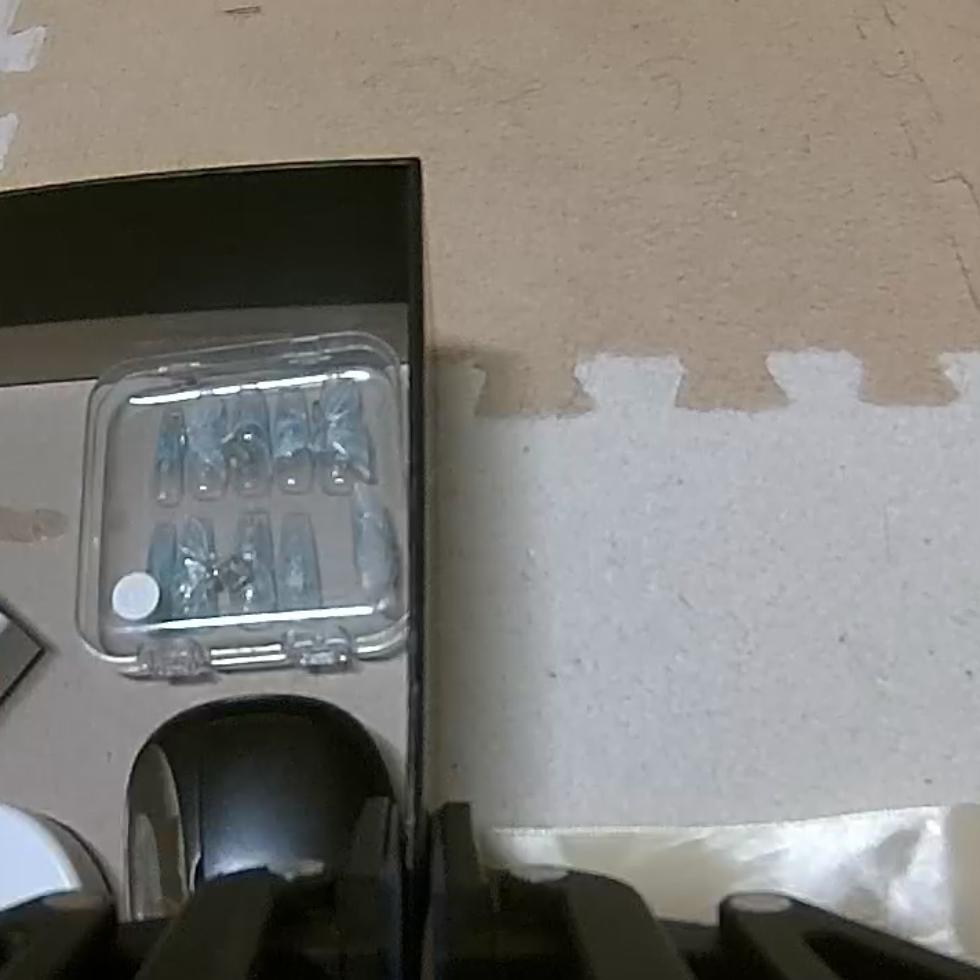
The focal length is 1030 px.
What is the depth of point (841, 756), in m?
0.201
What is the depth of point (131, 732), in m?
0.209
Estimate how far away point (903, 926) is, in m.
0.177
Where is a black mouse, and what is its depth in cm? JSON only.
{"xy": [243, 783], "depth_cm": 17.5}
